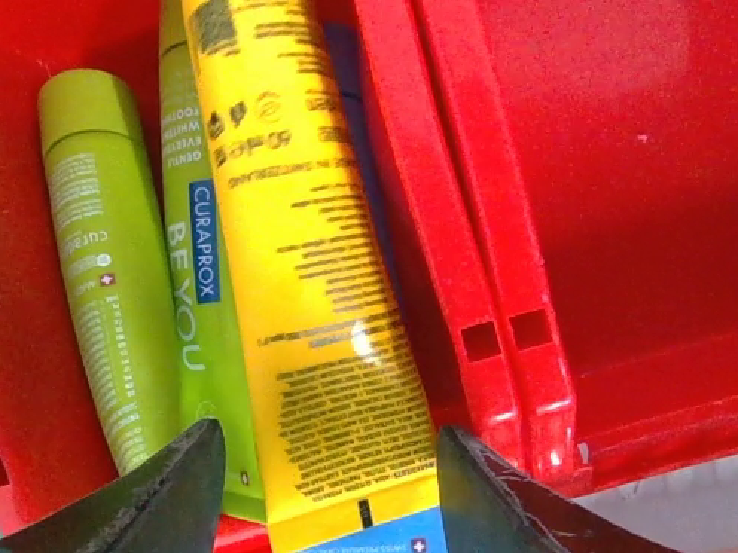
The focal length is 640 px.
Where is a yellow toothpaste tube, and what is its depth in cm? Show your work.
Location: (345, 445)
Endpoints: (234, 277), (378, 253)
Size in pixels = sqrt((378 - 234)^2 + (277 - 253)^2) = 146 px
Physical size: about 3.3 cm
Depth = focal length * physical size / size in pixels = 640 * 3.3 / 146 = 14.5 cm
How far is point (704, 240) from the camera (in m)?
0.186
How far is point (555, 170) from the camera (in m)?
0.188
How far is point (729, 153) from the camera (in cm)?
18.1
